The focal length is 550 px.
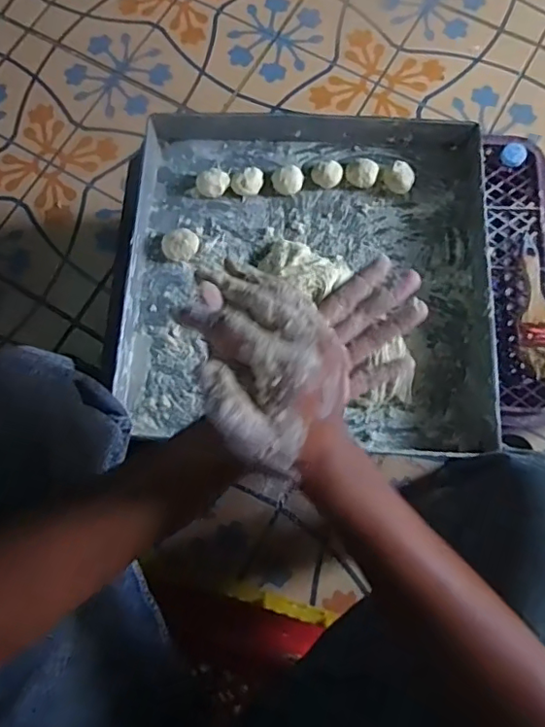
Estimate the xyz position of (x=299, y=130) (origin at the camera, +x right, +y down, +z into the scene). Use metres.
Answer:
(0.039, -0.338, 0.767)

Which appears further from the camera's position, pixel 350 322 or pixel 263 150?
pixel 263 150

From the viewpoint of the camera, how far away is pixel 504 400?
0.705 metres

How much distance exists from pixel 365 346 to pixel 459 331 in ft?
1.100

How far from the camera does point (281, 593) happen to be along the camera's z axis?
0.935 metres

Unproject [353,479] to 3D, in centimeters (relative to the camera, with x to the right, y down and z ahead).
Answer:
(5.2, 7.4, 36.8)

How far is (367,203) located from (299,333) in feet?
1.586

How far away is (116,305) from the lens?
0.702 meters

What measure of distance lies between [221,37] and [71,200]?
49.0 cm

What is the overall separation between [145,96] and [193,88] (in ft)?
0.349

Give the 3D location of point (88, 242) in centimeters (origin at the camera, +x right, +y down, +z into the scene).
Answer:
(-37.0, -24.6, 107.2)

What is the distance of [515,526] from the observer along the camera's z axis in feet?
1.444

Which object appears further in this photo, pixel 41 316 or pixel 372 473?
pixel 41 316

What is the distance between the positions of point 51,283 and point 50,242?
0.085 meters

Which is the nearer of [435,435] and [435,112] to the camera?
[435,435]

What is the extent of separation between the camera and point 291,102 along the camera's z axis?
1121mm

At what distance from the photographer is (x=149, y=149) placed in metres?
0.747

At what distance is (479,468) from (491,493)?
2.2cm

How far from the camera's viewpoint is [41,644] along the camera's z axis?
45.2 centimetres

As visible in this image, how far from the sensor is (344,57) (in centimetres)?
113.0

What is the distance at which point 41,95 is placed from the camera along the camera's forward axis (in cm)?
112.2

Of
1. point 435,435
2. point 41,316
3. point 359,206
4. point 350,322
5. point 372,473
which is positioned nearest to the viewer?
point 372,473

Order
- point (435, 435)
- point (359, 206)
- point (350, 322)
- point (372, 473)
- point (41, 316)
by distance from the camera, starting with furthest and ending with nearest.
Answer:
point (41, 316), point (359, 206), point (435, 435), point (350, 322), point (372, 473)
